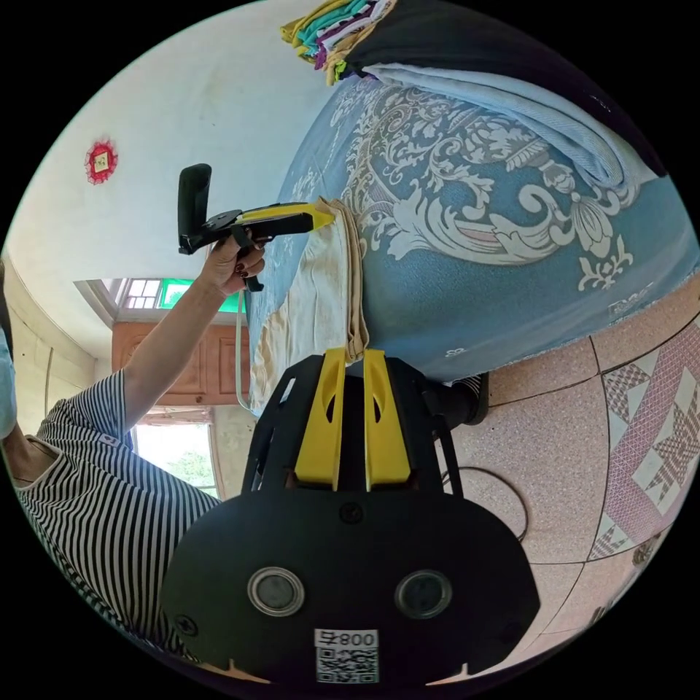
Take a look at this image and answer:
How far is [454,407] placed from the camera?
1.925 ft
